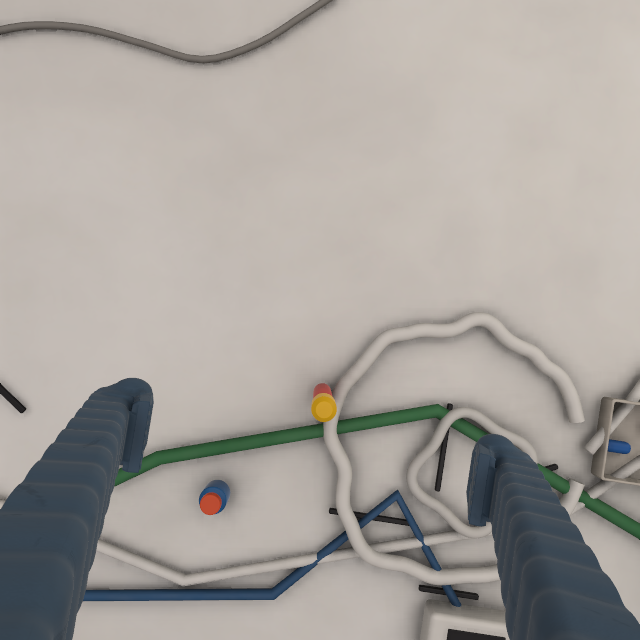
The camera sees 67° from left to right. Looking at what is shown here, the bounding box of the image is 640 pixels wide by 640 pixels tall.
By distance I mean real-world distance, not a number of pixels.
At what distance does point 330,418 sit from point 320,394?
27 millimetres

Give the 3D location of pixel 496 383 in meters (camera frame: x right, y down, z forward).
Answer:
(0.201, 0.072, 0.549)

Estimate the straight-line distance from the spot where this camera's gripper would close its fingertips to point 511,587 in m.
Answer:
0.16

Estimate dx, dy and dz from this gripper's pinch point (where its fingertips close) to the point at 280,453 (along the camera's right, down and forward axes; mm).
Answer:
(-39, 76, 253)

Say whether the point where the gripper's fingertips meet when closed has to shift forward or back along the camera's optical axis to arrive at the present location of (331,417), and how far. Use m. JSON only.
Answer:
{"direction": "forward", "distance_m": 0.137}

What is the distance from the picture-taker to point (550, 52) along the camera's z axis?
1.824 ft

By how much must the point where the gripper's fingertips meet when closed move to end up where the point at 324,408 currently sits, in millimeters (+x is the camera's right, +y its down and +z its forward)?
(10, 3, 135)

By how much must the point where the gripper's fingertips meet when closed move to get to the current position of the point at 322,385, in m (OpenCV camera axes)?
(0.009, -0.004, 0.232)

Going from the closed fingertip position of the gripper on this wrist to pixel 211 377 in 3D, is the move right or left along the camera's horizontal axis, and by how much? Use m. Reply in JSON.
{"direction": "left", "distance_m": 0.117}

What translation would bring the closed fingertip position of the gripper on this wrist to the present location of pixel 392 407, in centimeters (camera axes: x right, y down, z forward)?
(8.8, 2.4, 25.5)

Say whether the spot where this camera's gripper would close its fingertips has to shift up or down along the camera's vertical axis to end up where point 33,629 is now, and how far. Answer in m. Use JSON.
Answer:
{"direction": "up", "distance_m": 0.026}

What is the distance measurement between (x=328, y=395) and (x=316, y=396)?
0.038 feet

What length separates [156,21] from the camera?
55.2cm

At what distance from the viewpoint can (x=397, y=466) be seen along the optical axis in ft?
1.79

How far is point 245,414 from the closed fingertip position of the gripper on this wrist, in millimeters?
267

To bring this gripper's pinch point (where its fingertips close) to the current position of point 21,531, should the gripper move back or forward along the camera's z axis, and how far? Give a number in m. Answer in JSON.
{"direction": "back", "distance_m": 0.189}

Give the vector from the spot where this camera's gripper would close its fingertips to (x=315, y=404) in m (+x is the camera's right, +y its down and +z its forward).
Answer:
(0.002, 0.000, 0.137)

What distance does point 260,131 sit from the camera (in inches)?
21.70

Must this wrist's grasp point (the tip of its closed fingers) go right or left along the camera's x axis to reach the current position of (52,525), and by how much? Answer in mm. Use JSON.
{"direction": "left", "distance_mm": 55}

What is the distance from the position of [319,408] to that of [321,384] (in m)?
0.11
